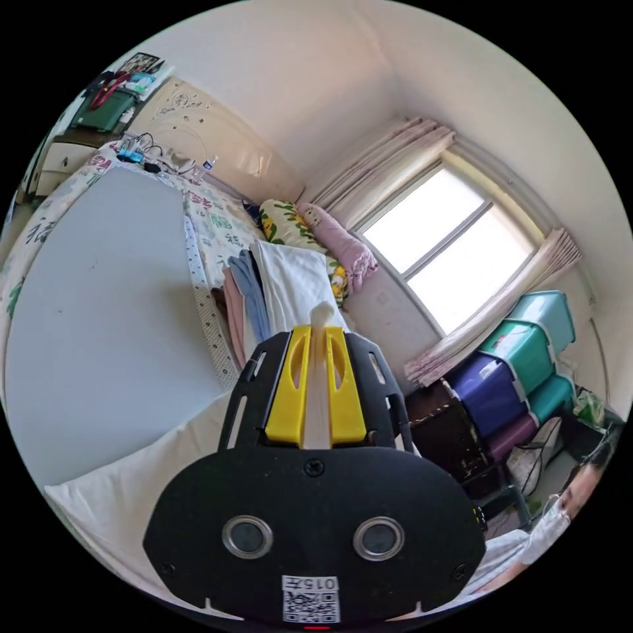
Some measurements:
What is the distance between the camera and the spot at pixel 448,244? -> Roughly 4.4 ft from the viewpoint.
Estimate the true distance between the spot at pixel 448,244 and the spot at pixel 264,283. -> Around 5.7 ft.
Give me the depth of the spot at pixel 453,225. -> The depth is 4.3 ft.
Of the spot at pixel 264,283 and the spot at pixel 347,359, which lies nearer to the camera? -> Pretty sure it's the spot at pixel 347,359.
Out of the spot at pixel 387,183 and the spot at pixel 285,196, which is closer in? -> The spot at pixel 387,183 is closer.
How far is the spot at pixel 475,246 from me, looking through this camera? -> 4.1 ft.
